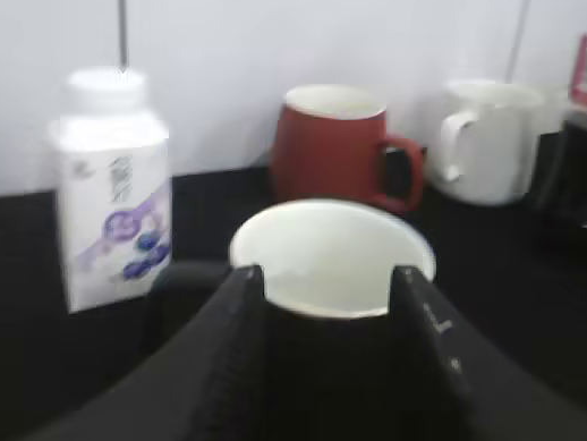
On a mirror-reversed display of this view, which side of the white jar would the handle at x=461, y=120 show up on, right or left?
left
Between the handle and the cup, which would min() with key set to pixel x return, the handle or the cup?
the cup
In standard pixel coordinates, does the white jar have a smaller x-coordinate than the white mug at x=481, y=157?
yes
If I add a logo on one half, which half makes it overlap the white mug, left or right?
right
